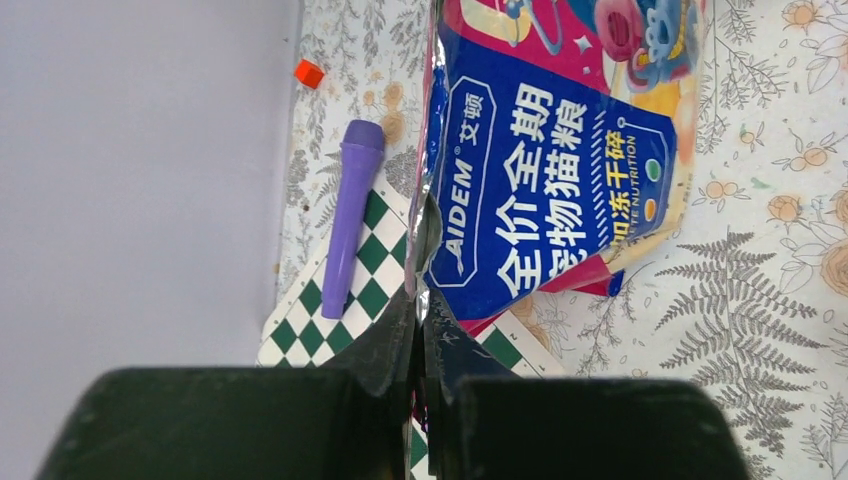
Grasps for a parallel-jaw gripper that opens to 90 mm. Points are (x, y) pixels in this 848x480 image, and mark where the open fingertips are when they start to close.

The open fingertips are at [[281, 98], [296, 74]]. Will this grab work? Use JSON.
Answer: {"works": false, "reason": "misses"}

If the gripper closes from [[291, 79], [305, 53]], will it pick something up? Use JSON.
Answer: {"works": false, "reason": "misses"}

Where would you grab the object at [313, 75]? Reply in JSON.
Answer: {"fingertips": [[306, 88], [322, 63]]}

